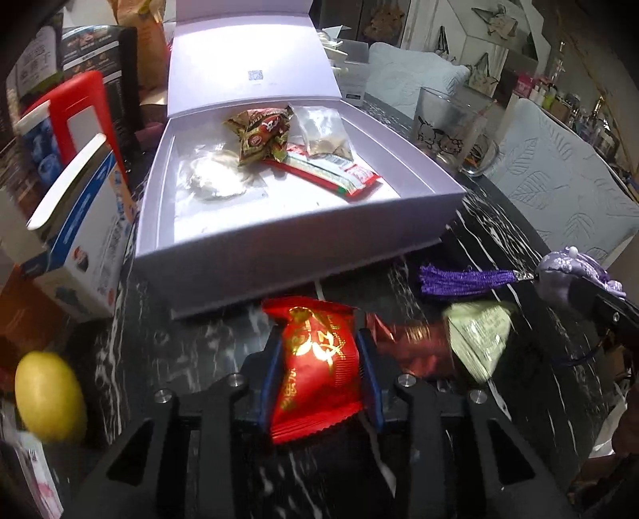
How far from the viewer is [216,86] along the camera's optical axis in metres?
0.215

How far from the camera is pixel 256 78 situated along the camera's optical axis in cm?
23.0

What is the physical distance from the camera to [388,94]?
24.79 inches

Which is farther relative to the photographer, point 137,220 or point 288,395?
point 137,220

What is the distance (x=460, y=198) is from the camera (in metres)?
0.162

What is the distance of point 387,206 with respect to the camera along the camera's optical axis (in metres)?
0.136

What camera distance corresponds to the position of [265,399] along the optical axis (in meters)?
0.072

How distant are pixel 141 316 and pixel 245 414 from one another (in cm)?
11.7

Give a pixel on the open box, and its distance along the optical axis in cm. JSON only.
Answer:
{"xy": [280, 256], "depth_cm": 13.3}

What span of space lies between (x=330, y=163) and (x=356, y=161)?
0.049m

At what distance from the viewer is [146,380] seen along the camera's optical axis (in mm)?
108

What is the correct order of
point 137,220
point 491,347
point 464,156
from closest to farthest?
point 491,347 → point 137,220 → point 464,156

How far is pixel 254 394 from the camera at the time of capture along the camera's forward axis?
73 mm

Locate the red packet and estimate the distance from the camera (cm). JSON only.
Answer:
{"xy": [318, 359], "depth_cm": 9.3}

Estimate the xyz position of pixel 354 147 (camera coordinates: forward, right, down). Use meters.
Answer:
(0.282, 0.046, -0.155)

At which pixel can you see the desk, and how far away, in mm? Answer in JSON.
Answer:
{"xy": [499, 224], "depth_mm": 248}

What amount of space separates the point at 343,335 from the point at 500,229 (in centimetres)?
26.6

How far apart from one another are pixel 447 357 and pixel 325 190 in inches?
6.90

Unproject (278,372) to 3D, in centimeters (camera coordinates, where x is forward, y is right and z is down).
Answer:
(9.0, -1.6, 4.0)

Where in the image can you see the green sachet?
(479, 331)

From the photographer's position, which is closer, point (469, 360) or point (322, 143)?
point (469, 360)
